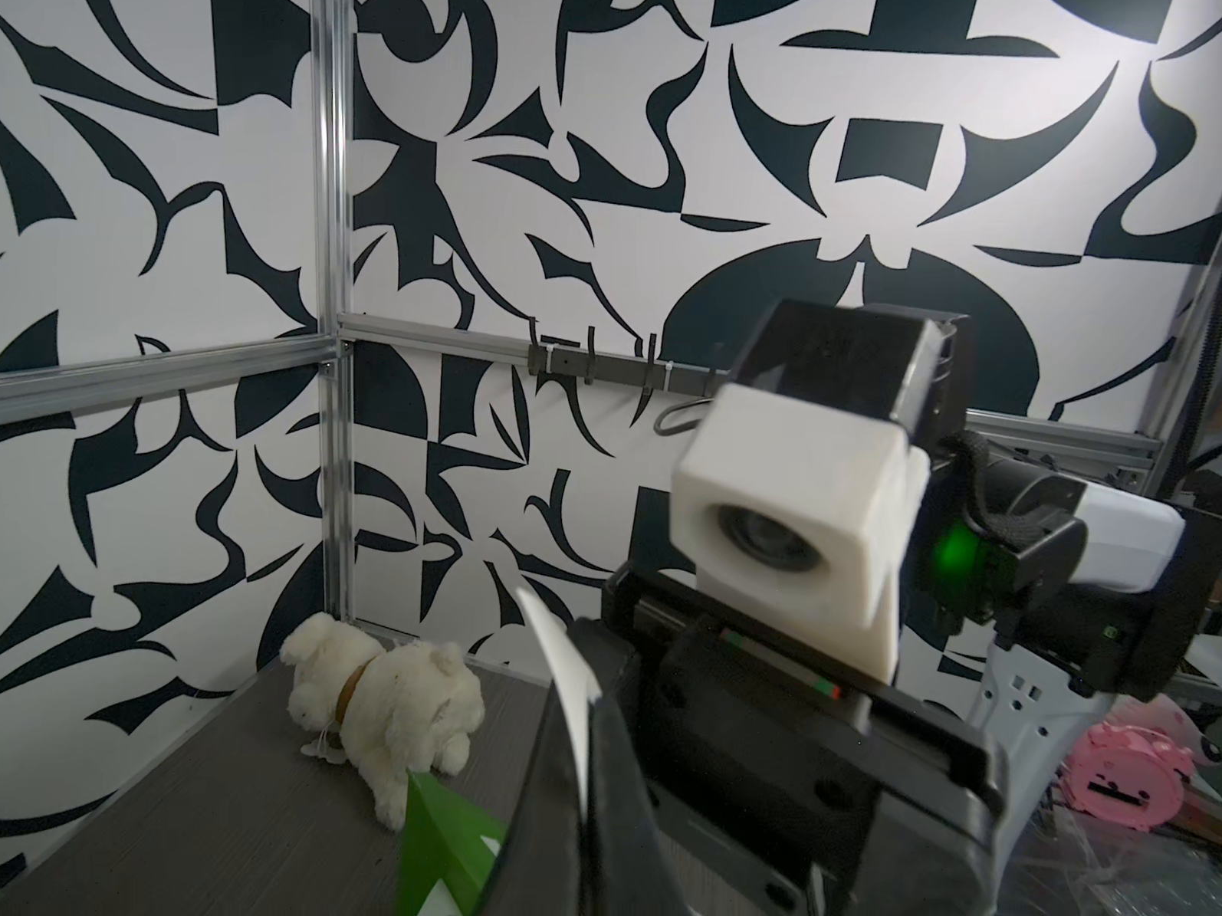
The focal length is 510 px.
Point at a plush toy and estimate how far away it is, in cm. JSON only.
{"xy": [395, 707], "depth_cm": 56.1}
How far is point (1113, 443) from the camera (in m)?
0.566
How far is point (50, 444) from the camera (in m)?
0.466
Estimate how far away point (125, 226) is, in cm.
49.0
